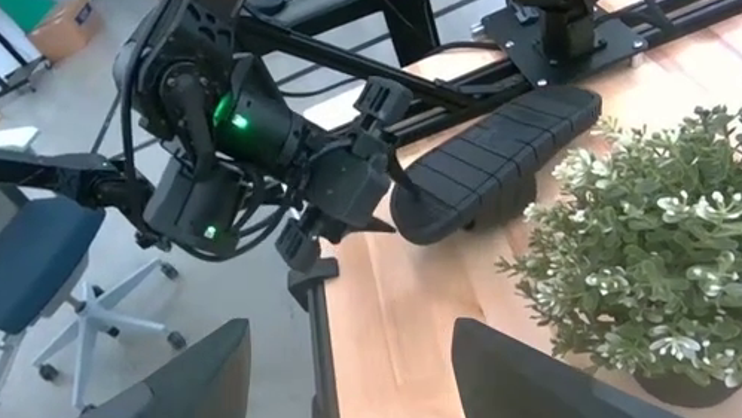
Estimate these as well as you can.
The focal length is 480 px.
gripper lateral delta to the black slide at x=473, y=176 (cm; positive means right): +14
fingertips to the black slide at x=473, y=176 along approach axis (cm): 35
